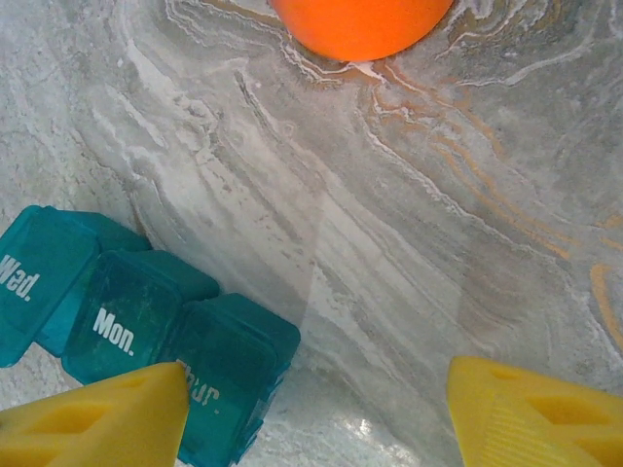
The axial distance from the jaws to the orange bottle is 1.2in.
The sideways and vertical offset from the gripper's axis to the orange bottle is 0.2in right and 3.0in up.
